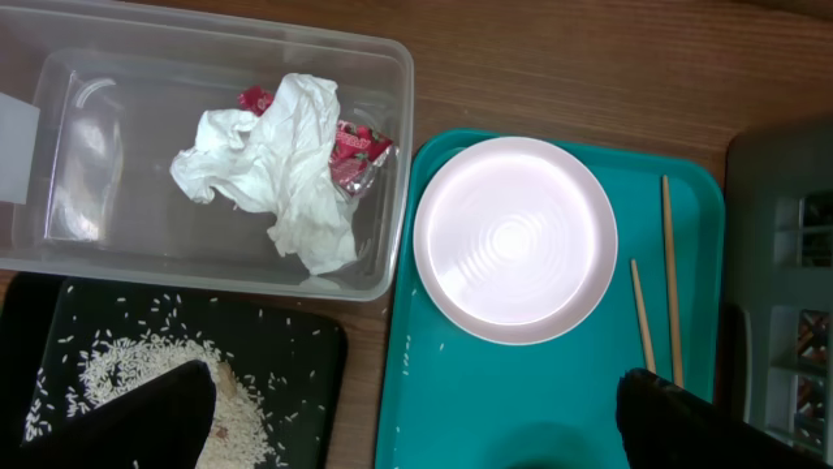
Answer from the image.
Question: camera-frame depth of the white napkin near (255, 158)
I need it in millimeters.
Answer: 346 mm.

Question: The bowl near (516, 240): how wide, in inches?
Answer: 7.4 in.

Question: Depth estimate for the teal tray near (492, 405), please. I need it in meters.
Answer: 0.386 m.

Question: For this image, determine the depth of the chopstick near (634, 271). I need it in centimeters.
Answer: 40.4 cm.

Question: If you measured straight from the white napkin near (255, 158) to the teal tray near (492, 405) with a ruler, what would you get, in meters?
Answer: 0.300 m.

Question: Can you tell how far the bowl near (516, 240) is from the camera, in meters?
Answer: 0.396 m.

